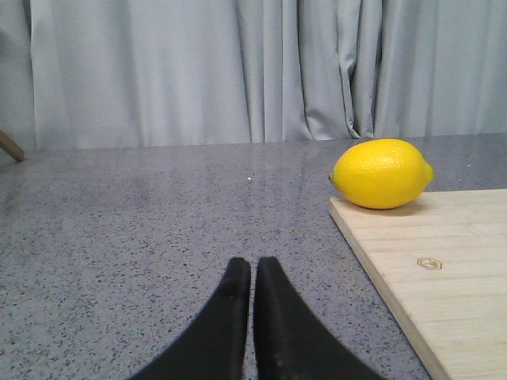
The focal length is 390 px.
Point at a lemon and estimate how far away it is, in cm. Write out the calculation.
Pixel: (381, 174)
Edge pixels: (353, 202), (411, 144)
Size in pixels = sqrt((411 - 353)^2 + (202 - 144)^2) = 82 px
Actual size: about 7.4 cm
Depth = focal length * actual size / size in pixels = 390 * 7.4 / 82 = 35.2 cm
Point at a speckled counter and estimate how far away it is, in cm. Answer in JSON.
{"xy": [158, 222], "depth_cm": 40.5}
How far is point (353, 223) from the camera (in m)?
0.348
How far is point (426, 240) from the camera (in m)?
0.319
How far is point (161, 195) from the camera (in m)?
0.475
